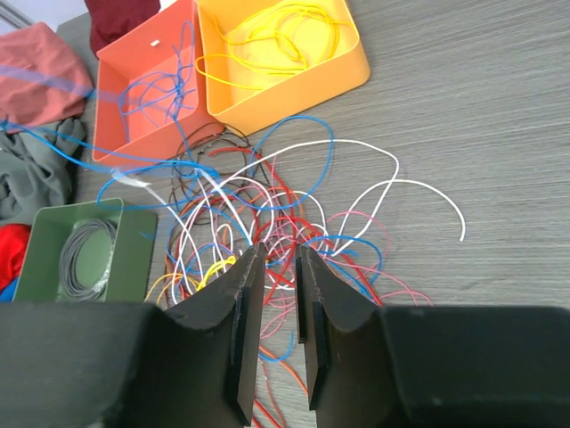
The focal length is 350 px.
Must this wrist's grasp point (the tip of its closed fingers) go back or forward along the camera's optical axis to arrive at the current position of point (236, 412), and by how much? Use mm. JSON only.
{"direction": "back", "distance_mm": 68}

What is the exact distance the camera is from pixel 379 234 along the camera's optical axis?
33.1 centimetres

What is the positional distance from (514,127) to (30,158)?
2.142 feet

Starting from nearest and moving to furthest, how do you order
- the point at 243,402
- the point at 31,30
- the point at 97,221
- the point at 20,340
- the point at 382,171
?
the point at 20,340
the point at 243,402
the point at 382,171
the point at 97,221
the point at 31,30

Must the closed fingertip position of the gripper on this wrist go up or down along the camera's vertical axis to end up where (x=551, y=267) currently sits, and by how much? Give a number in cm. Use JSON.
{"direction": "down", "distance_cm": 2.4}

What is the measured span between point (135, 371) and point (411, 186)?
0.33 m

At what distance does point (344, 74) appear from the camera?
0.36 metres

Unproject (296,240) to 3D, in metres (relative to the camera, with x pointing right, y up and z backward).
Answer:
(0.010, -0.027, -0.361)

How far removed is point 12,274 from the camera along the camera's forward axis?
1.605 ft

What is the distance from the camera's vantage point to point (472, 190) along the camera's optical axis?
0.31 metres

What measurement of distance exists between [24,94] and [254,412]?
614 mm

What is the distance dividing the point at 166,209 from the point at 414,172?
312 millimetres

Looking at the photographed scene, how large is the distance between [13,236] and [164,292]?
10.80 inches

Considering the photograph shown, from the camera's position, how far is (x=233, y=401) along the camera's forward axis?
74mm

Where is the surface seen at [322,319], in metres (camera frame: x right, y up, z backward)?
(0.008, -0.022, -0.074)

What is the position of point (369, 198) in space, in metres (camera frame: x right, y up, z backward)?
(0.082, 0.015, -0.345)

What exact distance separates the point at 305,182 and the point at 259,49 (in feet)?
0.71

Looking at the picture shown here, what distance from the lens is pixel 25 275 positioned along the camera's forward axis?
472 mm

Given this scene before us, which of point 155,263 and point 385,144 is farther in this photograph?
point 155,263

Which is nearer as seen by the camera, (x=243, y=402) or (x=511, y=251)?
(x=243, y=402)

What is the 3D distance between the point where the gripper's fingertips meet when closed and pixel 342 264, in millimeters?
197

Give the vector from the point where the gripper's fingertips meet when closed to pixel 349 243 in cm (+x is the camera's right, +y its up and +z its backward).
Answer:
(6.4, -1.1, -19.1)

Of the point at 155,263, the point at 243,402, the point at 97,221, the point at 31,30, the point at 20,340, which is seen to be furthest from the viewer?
the point at 31,30

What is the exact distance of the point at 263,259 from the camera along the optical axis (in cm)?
14.1

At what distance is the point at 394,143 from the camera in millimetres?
350

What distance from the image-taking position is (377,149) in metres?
0.35

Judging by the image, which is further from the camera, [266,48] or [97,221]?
[97,221]
